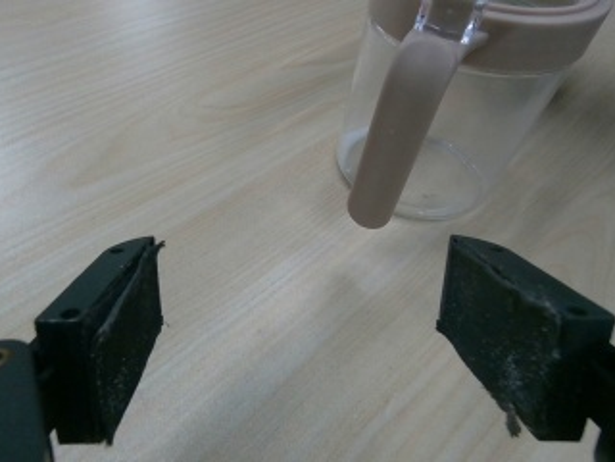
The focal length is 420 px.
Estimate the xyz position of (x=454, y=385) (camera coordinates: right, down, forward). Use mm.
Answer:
(51, 55, 152)

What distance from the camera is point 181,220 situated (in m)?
0.18

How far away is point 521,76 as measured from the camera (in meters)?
0.14

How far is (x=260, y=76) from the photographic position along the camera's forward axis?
27.1 cm

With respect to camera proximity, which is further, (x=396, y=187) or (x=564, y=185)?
(x=564, y=185)

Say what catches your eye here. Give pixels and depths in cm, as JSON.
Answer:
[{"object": "handle", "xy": [398, 116], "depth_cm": 13.2}]

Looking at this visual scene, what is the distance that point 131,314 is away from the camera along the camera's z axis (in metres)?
0.08

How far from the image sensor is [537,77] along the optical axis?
14.9 cm

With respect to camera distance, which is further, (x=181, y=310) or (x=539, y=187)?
(x=539, y=187)

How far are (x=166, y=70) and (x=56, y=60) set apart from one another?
7.1 centimetres

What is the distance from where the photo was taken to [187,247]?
17.4 cm

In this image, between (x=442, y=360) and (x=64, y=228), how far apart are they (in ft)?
0.53

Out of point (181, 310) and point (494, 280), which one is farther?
point (181, 310)

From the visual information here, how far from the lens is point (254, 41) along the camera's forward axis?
0.30 meters

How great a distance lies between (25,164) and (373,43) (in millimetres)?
170

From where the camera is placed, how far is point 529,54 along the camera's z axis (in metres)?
0.14

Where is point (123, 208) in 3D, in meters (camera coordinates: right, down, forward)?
(-0.084, -0.010, 0.183)
